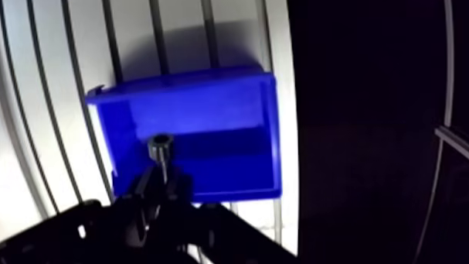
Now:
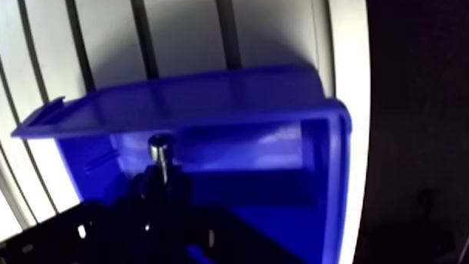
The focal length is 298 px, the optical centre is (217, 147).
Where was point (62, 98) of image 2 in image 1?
[101, 86]
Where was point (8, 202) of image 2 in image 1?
[27, 181]
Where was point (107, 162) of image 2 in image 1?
[129, 131]
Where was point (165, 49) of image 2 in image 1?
[174, 56]
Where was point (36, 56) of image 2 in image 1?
[75, 59]
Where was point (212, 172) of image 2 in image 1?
[201, 133]
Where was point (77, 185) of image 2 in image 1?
[110, 145]
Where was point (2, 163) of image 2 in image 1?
[27, 147]
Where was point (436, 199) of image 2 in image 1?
[387, 196]
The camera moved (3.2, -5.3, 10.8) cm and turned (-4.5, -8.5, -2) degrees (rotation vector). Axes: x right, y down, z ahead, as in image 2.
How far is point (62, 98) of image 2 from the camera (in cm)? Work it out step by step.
Match in image 1: (101, 86)
Lens distortion: too large to triangulate
Estimated depth ≈ 17.2 cm
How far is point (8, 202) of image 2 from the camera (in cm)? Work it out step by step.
Match in image 1: (27, 181)
Lens distortion: too large to triangulate
Estimated depth ≈ 27.5 cm
